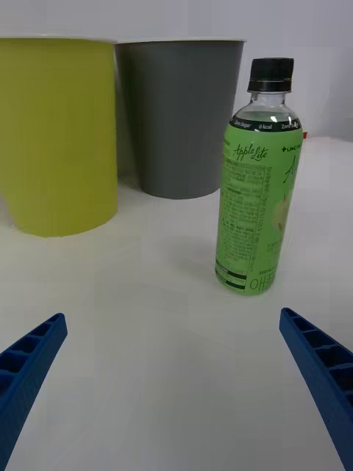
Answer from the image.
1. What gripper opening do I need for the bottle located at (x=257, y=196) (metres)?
around 0.061 metres
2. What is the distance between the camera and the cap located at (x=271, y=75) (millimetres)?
around 203 millimetres
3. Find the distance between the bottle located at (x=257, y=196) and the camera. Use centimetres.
around 23.4 centimetres
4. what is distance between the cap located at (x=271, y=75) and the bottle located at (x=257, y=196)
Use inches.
around 3.4 inches
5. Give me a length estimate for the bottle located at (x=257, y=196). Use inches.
around 7.9 inches
